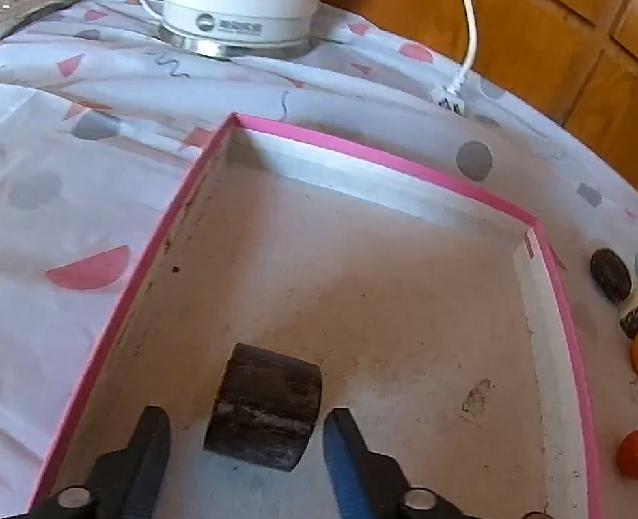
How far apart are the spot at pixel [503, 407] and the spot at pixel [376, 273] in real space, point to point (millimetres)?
Estimated: 88 mm.
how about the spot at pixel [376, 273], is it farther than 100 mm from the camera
Yes
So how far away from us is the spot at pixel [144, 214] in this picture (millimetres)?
It's roughly 192 mm from the lens.
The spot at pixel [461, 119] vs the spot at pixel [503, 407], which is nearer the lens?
The spot at pixel [503, 407], I think.
